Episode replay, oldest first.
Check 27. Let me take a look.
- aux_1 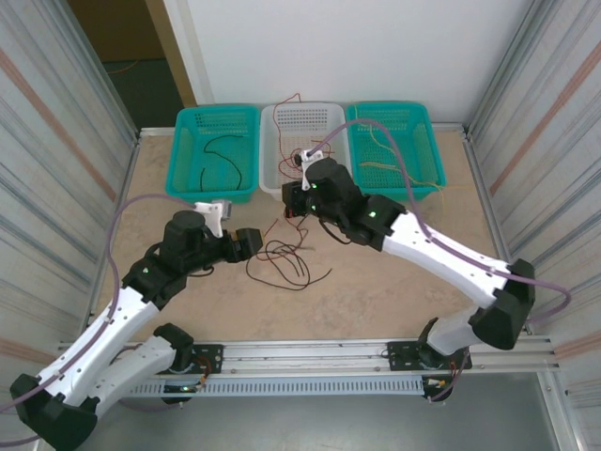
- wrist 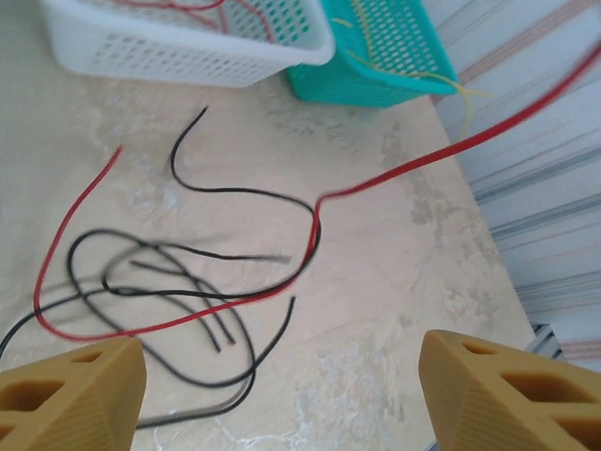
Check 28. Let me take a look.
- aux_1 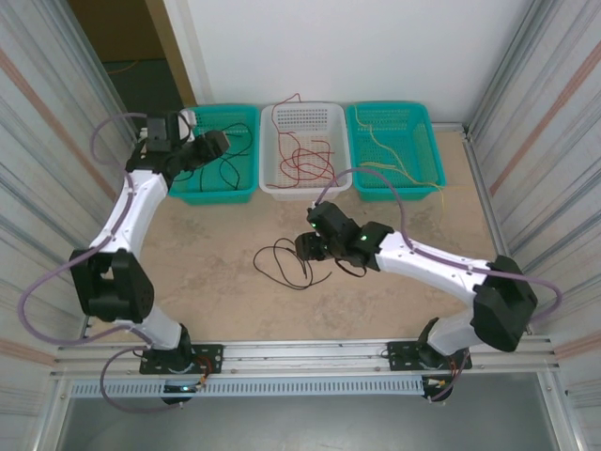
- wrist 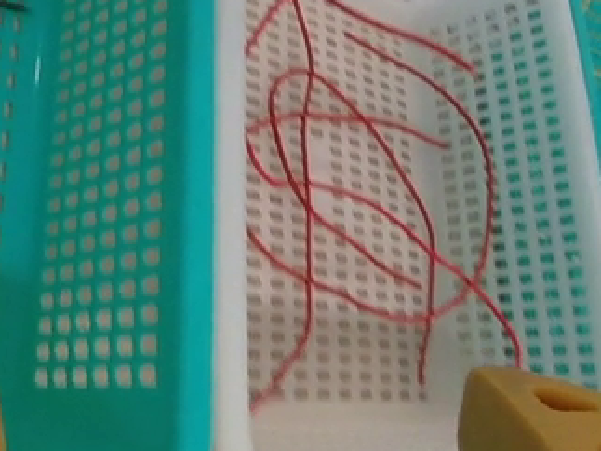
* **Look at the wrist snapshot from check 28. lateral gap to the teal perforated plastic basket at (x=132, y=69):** 38 mm to the left.
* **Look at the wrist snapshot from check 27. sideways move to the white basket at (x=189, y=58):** 73 mm to the left.
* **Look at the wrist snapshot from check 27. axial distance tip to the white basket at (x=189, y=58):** 268 mm.
